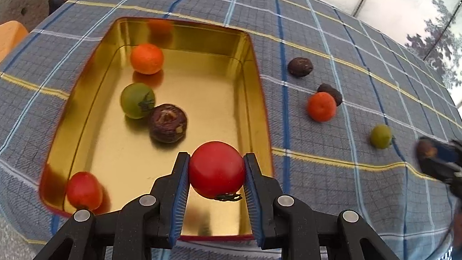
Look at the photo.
- the dark brown fruit at (167, 120) est. width: 36 mm.
- estimated width of the red fruit at (217, 171): 29 mm.
- camera-nearest of the dark brown fruit at (167, 120) and the orange fruit at (322, 107): The dark brown fruit.
- the red fruit at (217, 171) distance from lens: 104 mm.
